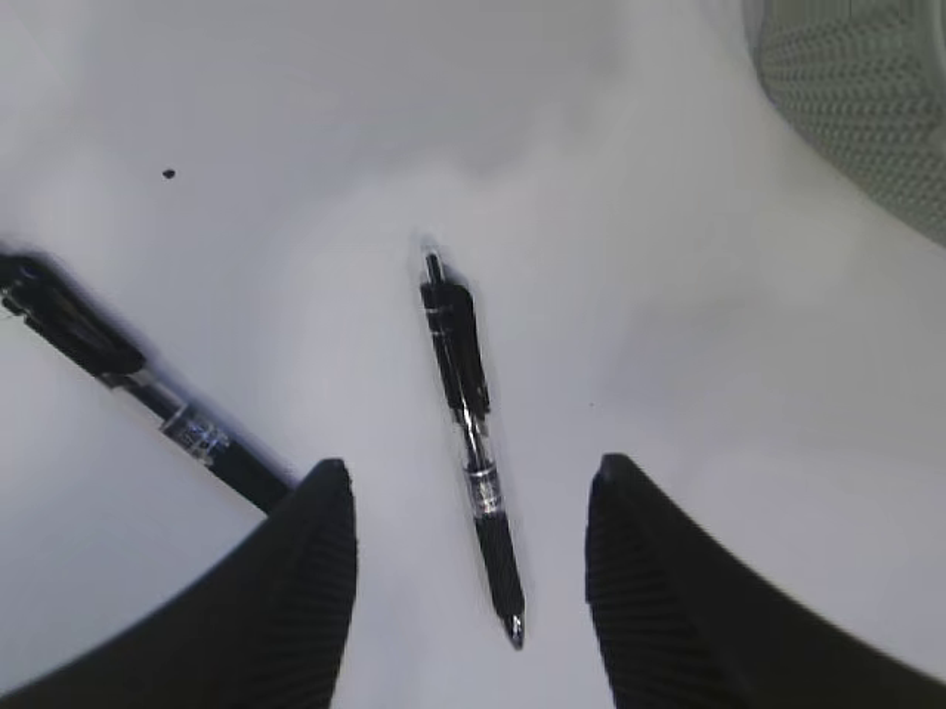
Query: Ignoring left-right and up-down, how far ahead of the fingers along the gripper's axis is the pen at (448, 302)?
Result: 4.6 inches
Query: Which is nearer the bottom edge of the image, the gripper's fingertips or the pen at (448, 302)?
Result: the gripper's fingertips
